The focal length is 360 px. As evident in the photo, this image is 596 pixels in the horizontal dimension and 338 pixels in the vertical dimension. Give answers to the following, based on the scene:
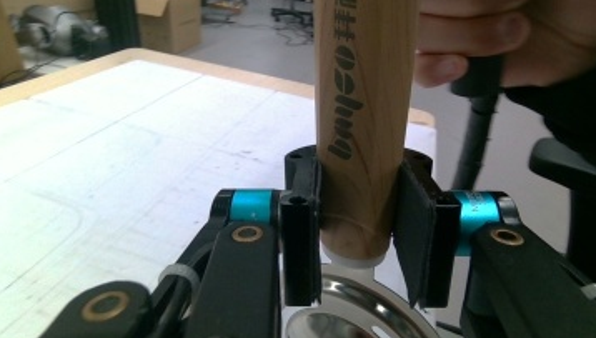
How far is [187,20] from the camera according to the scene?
257.3 cm

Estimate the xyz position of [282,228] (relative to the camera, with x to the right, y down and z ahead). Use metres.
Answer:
(-0.003, 0.013, 0.079)

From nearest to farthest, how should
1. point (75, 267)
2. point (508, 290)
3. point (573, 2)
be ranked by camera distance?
point (508, 290) < point (573, 2) < point (75, 267)

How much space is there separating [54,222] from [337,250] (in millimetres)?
281

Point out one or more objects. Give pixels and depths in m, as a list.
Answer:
- wooden handle [367,85]: 0.081 m

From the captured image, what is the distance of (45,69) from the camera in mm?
2032

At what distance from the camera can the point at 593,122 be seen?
0.189 metres

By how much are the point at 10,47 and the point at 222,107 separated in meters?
2.008

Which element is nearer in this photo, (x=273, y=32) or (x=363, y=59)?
(x=363, y=59)

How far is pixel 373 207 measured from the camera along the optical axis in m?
0.094

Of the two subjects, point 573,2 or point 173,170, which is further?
point 173,170

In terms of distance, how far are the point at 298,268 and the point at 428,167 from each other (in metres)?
0.043

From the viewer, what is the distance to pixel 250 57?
2.632 metres

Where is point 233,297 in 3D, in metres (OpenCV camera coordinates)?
(-0.010, 0.020, 0.056)

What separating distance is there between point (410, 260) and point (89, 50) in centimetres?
252.6

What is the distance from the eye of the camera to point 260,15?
377.0cm

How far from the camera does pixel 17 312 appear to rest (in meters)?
0.232

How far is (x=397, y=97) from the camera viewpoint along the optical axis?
0.272 feet
